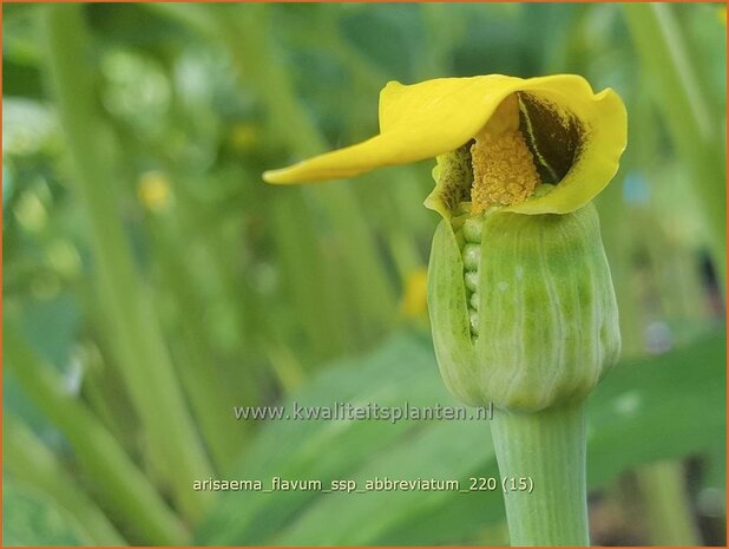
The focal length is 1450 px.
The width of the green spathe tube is 17mm.
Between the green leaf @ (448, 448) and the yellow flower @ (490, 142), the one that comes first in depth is the yellow flower.
